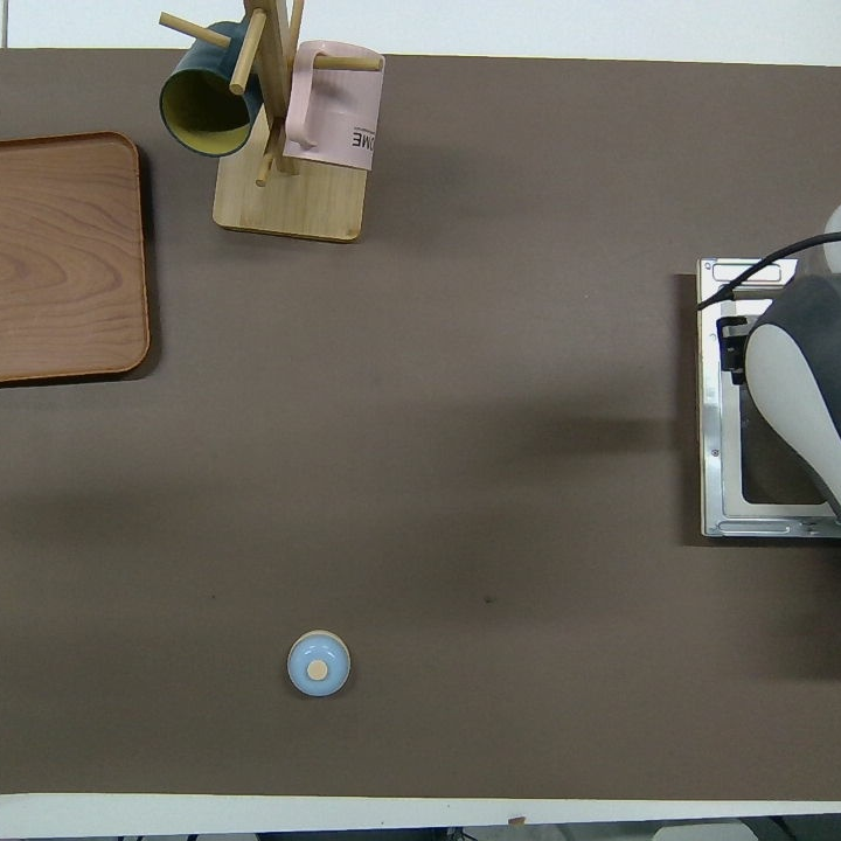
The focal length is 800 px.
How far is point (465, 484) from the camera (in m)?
0.845
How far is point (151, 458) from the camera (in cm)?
84.5
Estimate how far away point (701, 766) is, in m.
0.818
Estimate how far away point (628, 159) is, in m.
0.880
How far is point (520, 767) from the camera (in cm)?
81.7
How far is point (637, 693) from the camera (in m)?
0.835
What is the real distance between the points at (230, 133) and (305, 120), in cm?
9.7
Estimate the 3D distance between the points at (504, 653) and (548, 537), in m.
0.130
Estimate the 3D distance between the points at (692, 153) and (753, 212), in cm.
9.4
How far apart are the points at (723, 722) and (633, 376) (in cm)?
37.0
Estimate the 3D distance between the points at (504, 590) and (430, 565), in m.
0.081
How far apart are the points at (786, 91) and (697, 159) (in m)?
0.126
